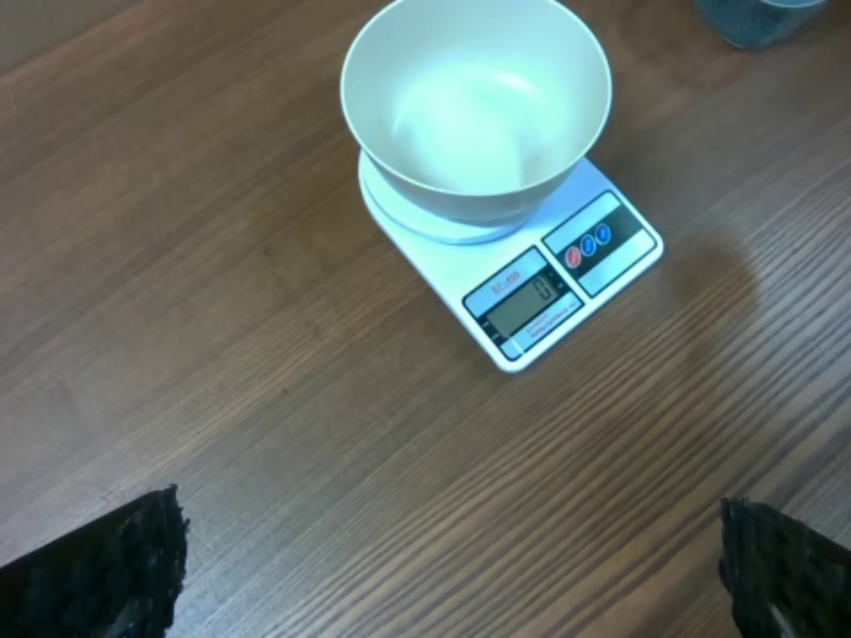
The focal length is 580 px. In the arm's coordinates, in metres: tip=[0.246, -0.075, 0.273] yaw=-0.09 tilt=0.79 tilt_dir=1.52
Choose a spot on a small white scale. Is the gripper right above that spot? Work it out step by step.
Small white scale: at (524, 278)
Where the gripper would land: (476, 524)
Gap right in the picture ≈ 0.033 m
Gap up in the picture ≈ 0.161 m
Picture right, in the arm's axes = (cos(yaw), sin(yaw)) = (cos(-0.09), sin(-0.09)) = (0.996, -0.090)
Picture up, in the arm's axes = (-sin(yaw), cos(yaw)) = (0.090, 0.996)
Move = gap right × picture right + gap up × picture up = 0.033 × (0.996, -0.090) + 0.161 × (0.090, 0.996) = (0.047, 0.157) m
New position = tip + move = (0.246, -0.075) + (0.047, 0.157) = (0.293, 0.082) m
Distance to move = √(0.047² + 0.157²) = 0.164 m
Lined up (within 0.02 m)? 0.164 ≥ 0.02, so no
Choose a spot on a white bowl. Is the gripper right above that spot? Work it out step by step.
White bowl: at (477, 89)
Where the gripper would land: (476, 524)
Gap right in the picture ≈ -0.001 m
Gap up in the picture ≈ 0.302 m
Picture right, in the arm's axes = (cos(yaw), sin(yaw)) = (cos(-0.09), sin(-0.09)) = (0.996, -0.090)
Picture up, in the arm's axes = (-sin(yaw), cos(yaw)) = (0.090, 0.996)
Move = gap right × picture right + gap up × picture up = -0.001 × (0.996, -0.090) + 0.302 × (0.090, 0.996) = (0.026, 0.301) m
New position = tip + move = (0.246, -0.075) + (0.026, 0.301) = (0.272, 0.226) m
Distance to move = √(0.026² + 0.301²) = 0.302 m
Lined up (within 0.02 m)? 0.302 ≥ 0.02, so no
